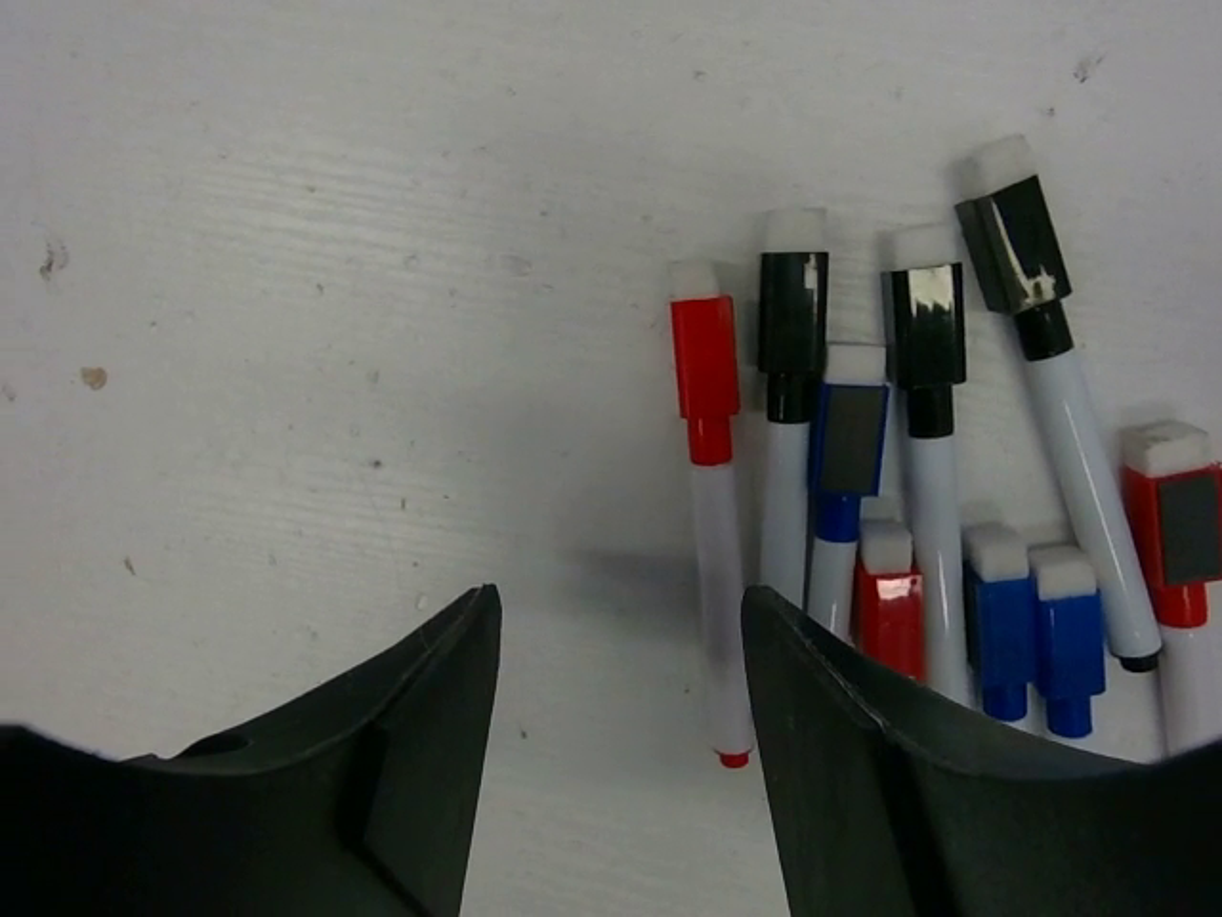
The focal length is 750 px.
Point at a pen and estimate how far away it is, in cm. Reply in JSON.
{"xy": [1007, 224], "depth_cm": 13.5}
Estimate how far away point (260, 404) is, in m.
0.172
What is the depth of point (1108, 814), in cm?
4.1
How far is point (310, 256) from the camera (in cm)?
16.3
